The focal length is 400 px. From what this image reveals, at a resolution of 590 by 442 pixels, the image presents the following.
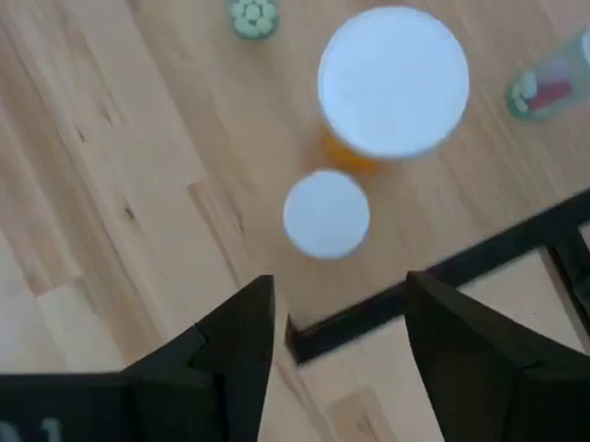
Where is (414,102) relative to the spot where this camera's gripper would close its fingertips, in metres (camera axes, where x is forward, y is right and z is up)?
(0.003, 0.022, 0.053)

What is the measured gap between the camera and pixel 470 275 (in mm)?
176

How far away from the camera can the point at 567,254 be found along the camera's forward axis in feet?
1.041

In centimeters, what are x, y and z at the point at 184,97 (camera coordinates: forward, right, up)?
(32.8, -9.0, 10.1)

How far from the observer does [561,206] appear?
0.177 m

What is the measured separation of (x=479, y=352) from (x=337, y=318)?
4.41 inches

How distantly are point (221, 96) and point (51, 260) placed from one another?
240 mm

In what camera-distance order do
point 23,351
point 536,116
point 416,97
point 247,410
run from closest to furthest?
1. point 247,410
2. point 416,97
3. point 536,116
4. point 23,351

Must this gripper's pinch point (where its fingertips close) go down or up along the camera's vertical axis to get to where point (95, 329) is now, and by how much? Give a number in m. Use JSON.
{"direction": "down", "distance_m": 0.070}

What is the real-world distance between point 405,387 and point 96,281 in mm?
267

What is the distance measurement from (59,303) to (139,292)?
0.067 meters

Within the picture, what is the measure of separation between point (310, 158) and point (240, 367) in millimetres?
121

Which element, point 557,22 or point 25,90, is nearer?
point 557,22

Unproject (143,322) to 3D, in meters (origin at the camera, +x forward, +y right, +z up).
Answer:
(0.326, -0.124, -0.083)

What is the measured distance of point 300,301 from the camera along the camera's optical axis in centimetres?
17.9

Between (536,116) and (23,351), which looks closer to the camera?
(536,116)

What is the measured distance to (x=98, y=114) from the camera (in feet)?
1.080

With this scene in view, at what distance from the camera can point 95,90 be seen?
32.9 centimetres

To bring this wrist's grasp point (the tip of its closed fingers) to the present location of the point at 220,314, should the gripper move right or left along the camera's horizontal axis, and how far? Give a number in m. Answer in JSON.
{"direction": "left", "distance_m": 0.027}

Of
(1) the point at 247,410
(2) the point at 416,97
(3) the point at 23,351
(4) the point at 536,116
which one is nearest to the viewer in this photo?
(1) the point at 247,410

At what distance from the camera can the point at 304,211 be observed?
0.132 metres

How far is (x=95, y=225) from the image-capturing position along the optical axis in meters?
0.328

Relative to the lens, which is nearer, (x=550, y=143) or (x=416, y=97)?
(x=416, y=97)

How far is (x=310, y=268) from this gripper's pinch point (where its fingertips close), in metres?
0.070

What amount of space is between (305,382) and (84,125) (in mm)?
278

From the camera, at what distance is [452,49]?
4.40 inches

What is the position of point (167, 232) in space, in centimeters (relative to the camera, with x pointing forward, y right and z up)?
(32.7, -10.4, -1.0)
